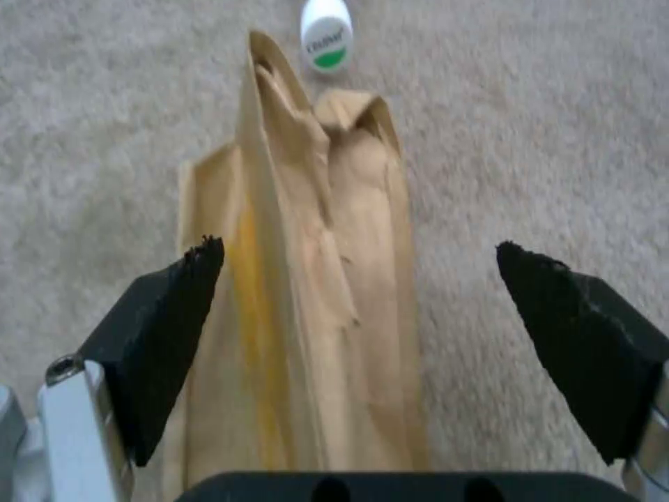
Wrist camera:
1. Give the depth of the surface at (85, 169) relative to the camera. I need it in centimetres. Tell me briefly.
The estimated depth of the surface at (85, 169) from the camera is 19.3 centimetres.
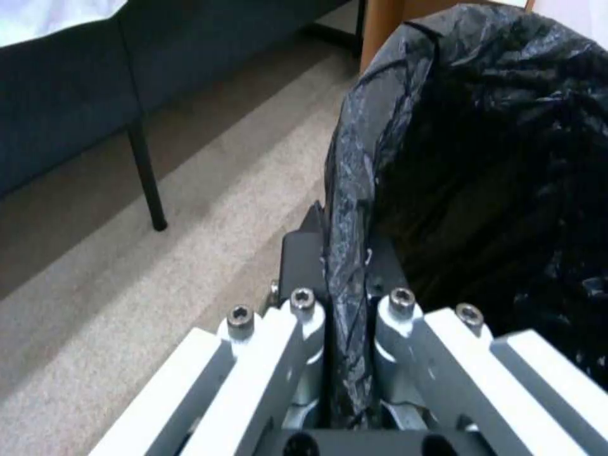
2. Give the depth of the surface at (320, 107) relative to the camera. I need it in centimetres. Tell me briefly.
The estimated depth of the surface at (320, 107) from the camera is 98.0 centimetres.
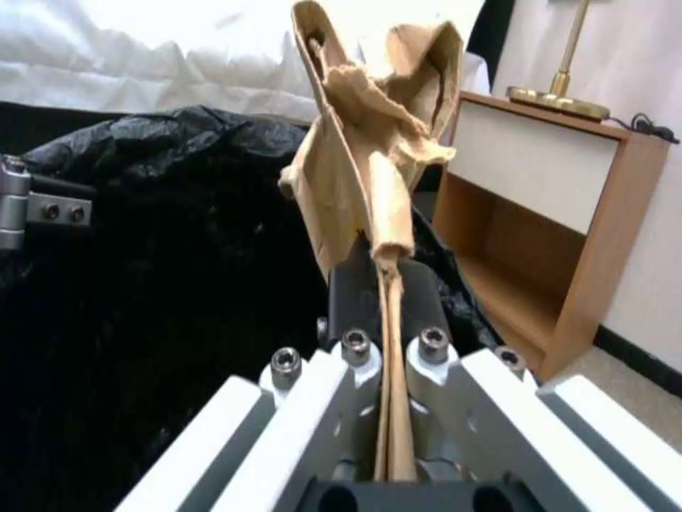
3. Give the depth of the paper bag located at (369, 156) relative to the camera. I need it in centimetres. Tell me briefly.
The estimated depth of the paper bag located at (369, 156) from the camera is 11.8 centimetres.
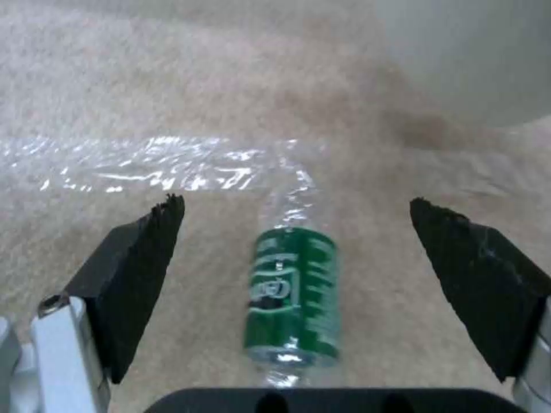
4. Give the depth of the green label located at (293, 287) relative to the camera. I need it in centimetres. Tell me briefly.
The estimated depth of the green label located at (293, 287) from the camera is 16.1 centimetres.
